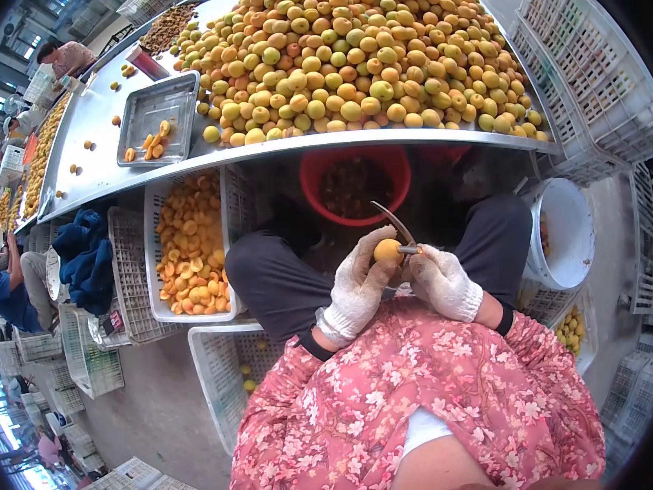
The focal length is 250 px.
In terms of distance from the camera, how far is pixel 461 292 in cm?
26.2

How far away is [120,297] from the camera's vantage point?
60.3 centimetres

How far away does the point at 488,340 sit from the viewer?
23.3cm

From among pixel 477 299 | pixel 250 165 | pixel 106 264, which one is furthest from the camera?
pixel 250 165

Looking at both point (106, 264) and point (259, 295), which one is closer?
point (259, 295)

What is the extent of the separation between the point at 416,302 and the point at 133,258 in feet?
3.025

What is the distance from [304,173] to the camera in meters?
0.657

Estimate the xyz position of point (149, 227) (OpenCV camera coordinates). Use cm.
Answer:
(-61.2, -6.2, 70.8)

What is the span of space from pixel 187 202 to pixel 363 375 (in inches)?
30.29

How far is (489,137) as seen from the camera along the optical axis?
15.89 inches

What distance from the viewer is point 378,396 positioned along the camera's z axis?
0.716ft

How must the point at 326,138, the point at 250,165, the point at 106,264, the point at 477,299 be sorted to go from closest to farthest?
the point at 477,299, the point at 326,138, the point at 106,264, the point at 250,165

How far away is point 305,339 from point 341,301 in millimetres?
81

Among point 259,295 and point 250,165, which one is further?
point 250,165

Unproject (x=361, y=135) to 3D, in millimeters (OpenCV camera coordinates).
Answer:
(64, -195, 415)

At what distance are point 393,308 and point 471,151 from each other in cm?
71.7

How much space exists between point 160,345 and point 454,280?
1180mm

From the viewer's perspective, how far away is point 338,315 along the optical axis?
0.313 meters

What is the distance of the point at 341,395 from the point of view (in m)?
0.233

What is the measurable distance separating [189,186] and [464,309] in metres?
0.879

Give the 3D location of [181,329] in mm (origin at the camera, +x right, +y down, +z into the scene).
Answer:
(-583, 346, 846)

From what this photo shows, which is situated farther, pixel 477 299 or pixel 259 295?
pixel 259 295

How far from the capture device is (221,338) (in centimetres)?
78.8
